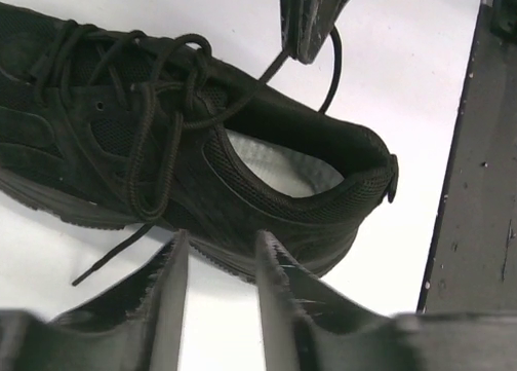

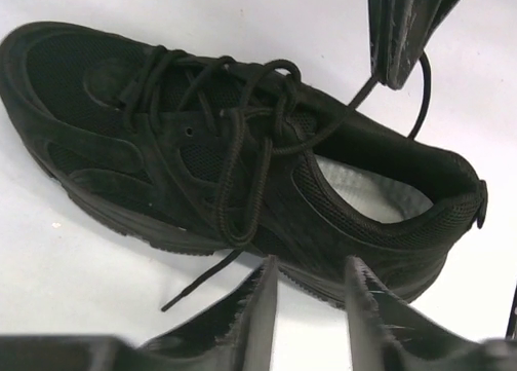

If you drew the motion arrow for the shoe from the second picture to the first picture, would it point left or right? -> left
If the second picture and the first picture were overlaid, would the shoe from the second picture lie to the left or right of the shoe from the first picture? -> right
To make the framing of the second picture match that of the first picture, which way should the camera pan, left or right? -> right
